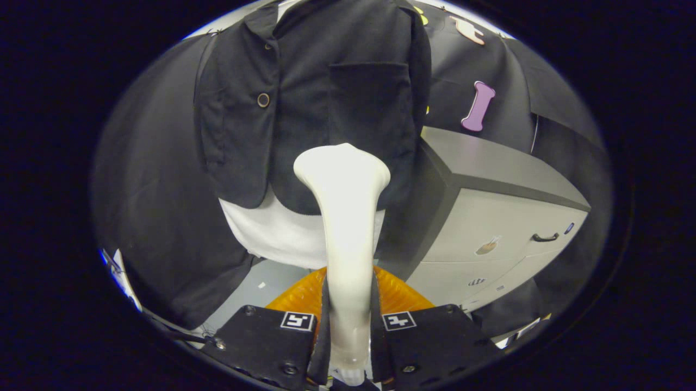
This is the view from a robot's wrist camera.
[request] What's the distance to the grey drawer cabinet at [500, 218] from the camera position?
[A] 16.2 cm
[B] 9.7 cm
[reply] A
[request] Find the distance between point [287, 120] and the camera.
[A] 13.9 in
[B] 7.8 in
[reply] B
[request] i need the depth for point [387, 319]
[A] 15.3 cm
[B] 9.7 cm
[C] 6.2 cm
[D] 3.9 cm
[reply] C
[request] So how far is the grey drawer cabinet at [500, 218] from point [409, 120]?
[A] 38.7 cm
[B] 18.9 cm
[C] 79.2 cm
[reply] B
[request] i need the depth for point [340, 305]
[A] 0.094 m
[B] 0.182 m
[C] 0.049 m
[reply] A
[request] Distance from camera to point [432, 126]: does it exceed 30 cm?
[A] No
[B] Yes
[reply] B
